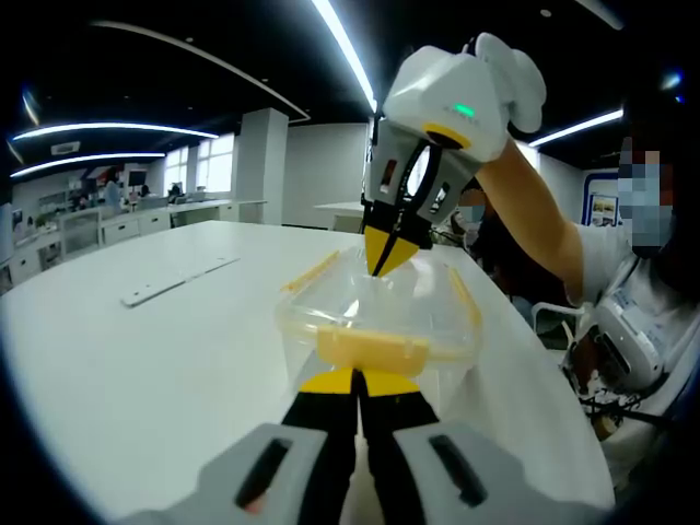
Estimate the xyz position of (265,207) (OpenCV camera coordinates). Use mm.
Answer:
(-1715, -1040, 4063)

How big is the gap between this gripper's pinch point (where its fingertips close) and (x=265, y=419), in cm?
8.8

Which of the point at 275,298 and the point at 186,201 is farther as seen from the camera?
the point at 186,201

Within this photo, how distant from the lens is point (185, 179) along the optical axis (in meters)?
4.954

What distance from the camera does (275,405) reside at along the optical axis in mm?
143

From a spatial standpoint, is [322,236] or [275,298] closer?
[275,298]

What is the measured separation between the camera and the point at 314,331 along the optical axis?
125mm

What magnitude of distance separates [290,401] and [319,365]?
0.048m

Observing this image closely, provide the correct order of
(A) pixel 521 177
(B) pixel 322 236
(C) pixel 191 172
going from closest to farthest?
1. (A) pixel 521 177
2. (B) pixel 322 236
3. (C) pixel 191 172

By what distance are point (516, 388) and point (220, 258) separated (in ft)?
1.864

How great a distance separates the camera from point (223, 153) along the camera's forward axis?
4.782 metres

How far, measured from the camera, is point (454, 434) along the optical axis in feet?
0.166

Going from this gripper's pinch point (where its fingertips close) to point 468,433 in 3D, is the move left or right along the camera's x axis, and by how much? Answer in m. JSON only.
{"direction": "right", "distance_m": 0.037}

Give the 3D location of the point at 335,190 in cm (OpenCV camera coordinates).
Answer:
(-45.2, -157.6, 493.5)

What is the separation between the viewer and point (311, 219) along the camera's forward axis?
16.805ft

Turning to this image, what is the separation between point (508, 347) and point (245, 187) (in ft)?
15.399

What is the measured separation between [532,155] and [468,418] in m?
5.635

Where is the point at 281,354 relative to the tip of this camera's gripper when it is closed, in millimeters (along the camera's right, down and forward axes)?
(-69, 39, 79)

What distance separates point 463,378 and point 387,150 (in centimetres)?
20.9

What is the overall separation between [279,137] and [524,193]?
4.899 meters

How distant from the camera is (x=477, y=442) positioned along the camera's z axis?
1.81 inches

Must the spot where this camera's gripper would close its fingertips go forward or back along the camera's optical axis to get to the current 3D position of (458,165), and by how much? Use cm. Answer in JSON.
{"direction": "forward", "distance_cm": 2.6}

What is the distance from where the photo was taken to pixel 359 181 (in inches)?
189.13

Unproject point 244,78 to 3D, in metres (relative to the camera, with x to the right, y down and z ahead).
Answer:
(-1.599, -2.643, 2.227)

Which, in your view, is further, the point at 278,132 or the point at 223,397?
the point at 278,132

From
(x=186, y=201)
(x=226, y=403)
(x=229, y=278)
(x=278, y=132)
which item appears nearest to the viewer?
(x=226, y=403)

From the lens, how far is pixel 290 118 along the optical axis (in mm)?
4373
